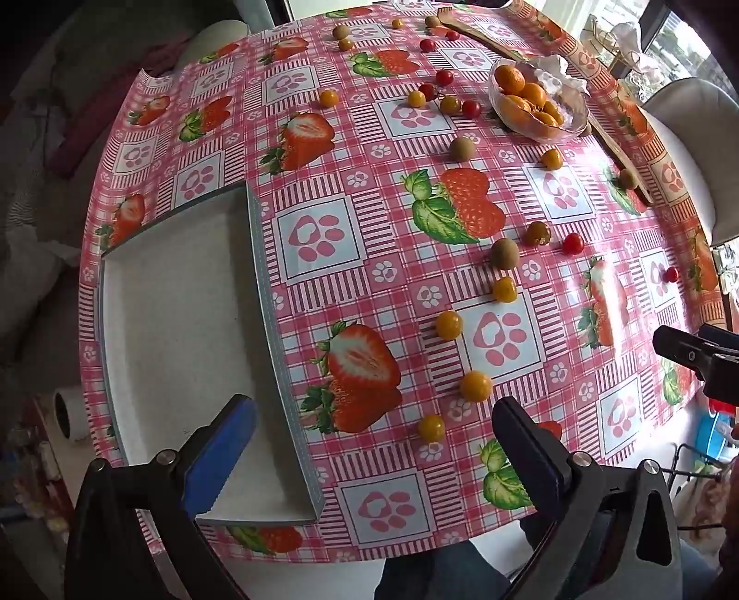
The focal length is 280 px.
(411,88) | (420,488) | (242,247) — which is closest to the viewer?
(420,488)

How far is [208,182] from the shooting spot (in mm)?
255

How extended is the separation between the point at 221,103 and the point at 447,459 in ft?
1.643

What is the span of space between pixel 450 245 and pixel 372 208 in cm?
7.5

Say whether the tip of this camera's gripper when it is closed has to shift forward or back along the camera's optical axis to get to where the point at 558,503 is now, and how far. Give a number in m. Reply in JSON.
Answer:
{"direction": "back", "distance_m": 0.076}

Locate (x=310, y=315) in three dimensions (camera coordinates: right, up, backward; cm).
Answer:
(-5.0, -0.1, -22.7)

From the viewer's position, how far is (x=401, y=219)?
0.234 meters

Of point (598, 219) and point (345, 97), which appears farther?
point (345, 97)

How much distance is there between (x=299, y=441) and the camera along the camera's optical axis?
0.643 ft

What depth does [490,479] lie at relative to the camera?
0.200m

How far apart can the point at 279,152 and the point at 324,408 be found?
255 mm

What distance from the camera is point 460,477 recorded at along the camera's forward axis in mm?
203

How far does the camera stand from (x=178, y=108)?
28.5 centimetres

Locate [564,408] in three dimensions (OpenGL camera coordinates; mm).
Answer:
(173, -84, -204)

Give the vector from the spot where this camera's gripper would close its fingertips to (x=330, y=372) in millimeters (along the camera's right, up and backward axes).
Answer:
(-33, -11, -90)

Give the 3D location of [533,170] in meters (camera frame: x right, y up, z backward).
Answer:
(0.168, 0.150, -0.235)

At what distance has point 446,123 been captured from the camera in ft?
0.811

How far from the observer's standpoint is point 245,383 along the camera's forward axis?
219 millimetres

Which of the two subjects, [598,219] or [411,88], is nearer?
[598,219]

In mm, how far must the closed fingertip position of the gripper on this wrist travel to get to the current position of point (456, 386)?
109

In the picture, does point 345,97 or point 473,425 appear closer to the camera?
point 473,425

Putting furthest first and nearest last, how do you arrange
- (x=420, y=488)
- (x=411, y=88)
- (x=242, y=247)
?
(x=411, y=88), (x=242, y=247), (x=420, y=488)

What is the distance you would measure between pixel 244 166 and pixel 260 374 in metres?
0.216

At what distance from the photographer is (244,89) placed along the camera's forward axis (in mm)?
276

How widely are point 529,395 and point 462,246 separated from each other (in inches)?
5.50

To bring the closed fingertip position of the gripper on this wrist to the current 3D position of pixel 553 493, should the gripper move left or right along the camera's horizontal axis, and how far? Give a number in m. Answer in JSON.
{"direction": "right", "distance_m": 0.053}

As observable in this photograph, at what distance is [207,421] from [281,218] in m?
0.199
